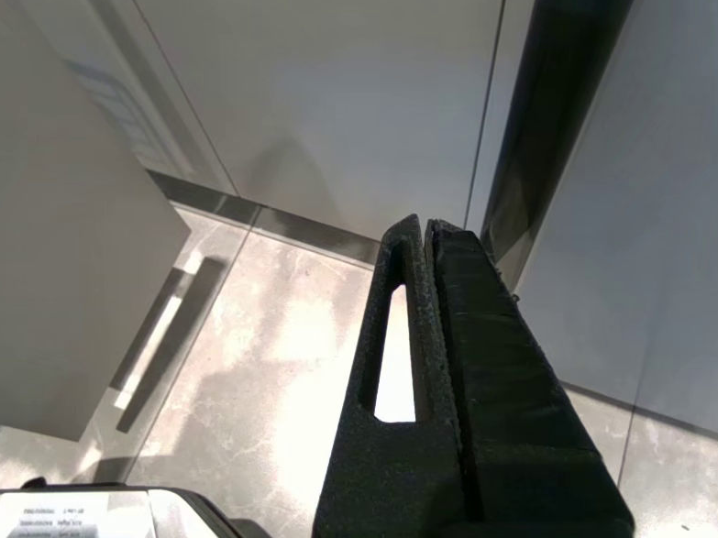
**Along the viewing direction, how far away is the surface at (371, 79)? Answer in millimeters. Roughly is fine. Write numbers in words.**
Five hundred twenty-eight millimetres

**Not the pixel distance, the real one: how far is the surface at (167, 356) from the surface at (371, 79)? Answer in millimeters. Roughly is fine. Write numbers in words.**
Five hundred forty-six millimetres

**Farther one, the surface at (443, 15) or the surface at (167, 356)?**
The surface at (167, 356)

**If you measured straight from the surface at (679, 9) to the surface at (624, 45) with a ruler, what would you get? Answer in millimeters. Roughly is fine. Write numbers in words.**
Thirty-three millimetres

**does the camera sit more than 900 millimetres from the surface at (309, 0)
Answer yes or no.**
No

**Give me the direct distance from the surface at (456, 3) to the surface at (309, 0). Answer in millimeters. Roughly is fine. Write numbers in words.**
One hundred twenty-one millimetres

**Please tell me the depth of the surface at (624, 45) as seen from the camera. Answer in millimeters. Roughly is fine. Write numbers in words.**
Two hundred ninety-two millimetres

